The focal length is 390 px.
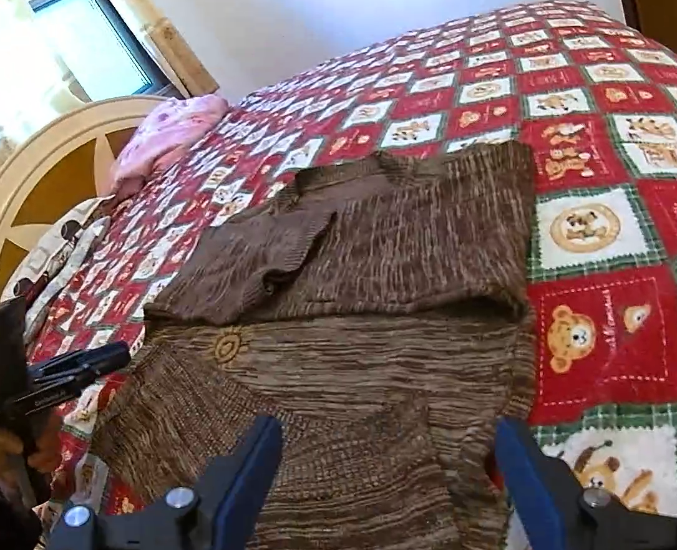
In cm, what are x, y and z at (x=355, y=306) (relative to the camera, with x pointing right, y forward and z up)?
(1.3, 27.6, -2.3)

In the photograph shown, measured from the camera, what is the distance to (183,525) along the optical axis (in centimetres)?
6.4

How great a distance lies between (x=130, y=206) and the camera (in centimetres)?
119.6

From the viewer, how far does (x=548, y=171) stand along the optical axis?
0.943 feet

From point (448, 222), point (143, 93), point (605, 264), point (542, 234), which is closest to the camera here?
point (605, 264)

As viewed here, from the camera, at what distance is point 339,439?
20.7 centimetres

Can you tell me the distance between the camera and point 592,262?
19.9 centimetres

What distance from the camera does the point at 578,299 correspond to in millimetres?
188

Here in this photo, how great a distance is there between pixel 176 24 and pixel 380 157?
2274 mm

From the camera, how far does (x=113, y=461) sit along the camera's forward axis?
30.9 cm

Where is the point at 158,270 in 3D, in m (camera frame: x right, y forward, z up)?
(-0.303, 0.598, 0.014)

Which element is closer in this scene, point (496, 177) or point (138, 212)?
point (496, 177)

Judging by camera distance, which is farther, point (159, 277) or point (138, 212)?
point (138, 212)

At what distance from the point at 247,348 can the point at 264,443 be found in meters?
0.22

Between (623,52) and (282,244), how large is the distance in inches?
24.15

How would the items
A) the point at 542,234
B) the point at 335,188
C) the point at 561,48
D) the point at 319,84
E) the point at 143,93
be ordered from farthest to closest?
1. the point at 143,93
2. the point at 319,84
3. the point at 561,48
4. the point at 335,188
5. the point at 542,234

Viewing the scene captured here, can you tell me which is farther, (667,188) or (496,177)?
(496,177)

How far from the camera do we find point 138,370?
37.9cm

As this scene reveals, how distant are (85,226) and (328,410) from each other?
1295 mm

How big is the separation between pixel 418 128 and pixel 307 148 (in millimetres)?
192

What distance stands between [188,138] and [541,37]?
1267mm

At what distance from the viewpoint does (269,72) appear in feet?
7.45

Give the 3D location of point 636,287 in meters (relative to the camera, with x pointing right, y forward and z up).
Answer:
(0.163, 0.165, -0.002)
